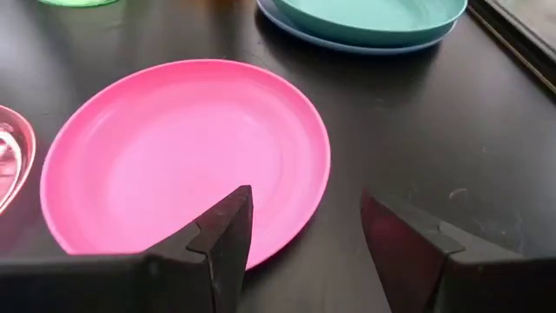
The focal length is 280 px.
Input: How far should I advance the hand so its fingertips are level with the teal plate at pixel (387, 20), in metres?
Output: ~0.33m.
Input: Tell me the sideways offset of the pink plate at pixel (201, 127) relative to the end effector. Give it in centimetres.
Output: Left by 8cm.
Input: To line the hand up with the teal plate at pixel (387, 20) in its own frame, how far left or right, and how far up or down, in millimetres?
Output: Right by 135mm, up by 96mm.
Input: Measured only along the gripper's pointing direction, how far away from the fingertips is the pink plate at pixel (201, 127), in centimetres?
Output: ~15cm.
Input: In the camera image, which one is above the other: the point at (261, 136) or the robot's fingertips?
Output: The point at (261, 136).
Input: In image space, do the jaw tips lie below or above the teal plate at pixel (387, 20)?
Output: Below.
